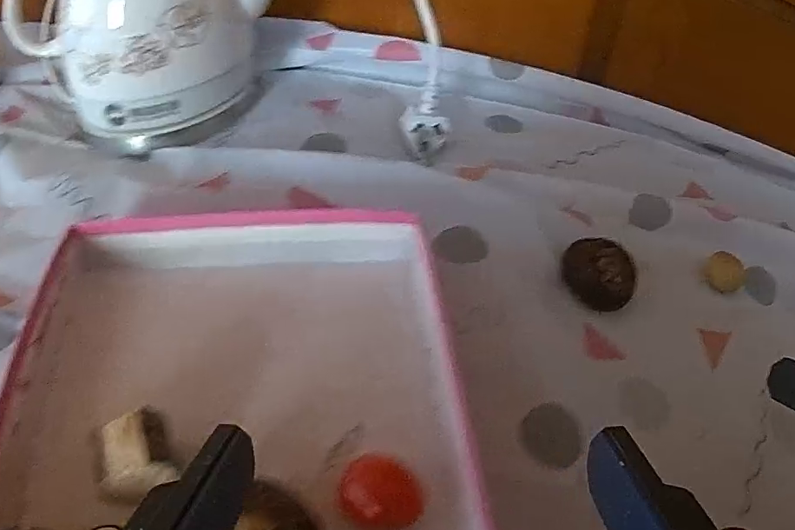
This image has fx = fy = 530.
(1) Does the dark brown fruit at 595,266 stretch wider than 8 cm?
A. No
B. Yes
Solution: A. No
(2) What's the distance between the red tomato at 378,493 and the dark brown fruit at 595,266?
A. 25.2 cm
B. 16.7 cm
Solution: B. 16.7 cm
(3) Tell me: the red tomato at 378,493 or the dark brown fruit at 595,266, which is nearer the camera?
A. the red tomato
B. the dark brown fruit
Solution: A. the red tomato
